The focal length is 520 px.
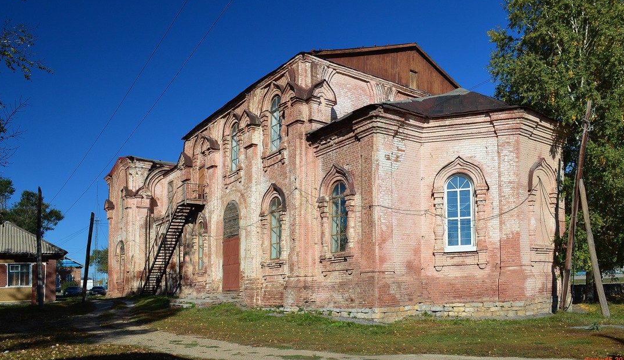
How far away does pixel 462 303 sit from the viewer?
50.5 feet

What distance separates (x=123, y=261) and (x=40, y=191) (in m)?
9.39

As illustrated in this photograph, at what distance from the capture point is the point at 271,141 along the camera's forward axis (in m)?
21.0

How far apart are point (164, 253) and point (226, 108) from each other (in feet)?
31.7

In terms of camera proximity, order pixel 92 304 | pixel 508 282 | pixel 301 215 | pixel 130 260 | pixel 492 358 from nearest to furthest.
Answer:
pixel 492 358 → pixel 508 282 → pixel 301 215 → pixel 92 304 → pixel 130 260

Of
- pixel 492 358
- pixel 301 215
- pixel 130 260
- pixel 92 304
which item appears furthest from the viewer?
pixel 130 260

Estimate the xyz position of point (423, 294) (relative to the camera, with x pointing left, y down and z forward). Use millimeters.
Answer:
(-3372, 3459, 15802)

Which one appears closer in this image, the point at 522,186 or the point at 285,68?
the point at 522,186

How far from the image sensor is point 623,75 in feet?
54.7

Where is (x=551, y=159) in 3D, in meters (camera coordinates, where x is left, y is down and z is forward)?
(-7.81, -0.66, 17.07)

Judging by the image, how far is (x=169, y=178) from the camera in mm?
32854

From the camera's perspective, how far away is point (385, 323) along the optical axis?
14.7 meters

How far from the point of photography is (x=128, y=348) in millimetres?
11262

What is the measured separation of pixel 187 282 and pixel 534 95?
1861 centimetres

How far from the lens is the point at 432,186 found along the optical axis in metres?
16.5

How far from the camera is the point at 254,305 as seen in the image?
20419mm

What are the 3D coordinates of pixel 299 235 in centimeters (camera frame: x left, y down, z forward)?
(42, 189, 1801)

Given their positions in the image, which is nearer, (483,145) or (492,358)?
(492,358)

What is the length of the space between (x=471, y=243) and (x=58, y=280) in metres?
68.3

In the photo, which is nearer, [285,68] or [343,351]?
[343,351]

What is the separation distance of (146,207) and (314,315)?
20600 millimetres

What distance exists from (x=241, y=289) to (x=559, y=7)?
52.6ft

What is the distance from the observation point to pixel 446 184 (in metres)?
16.4
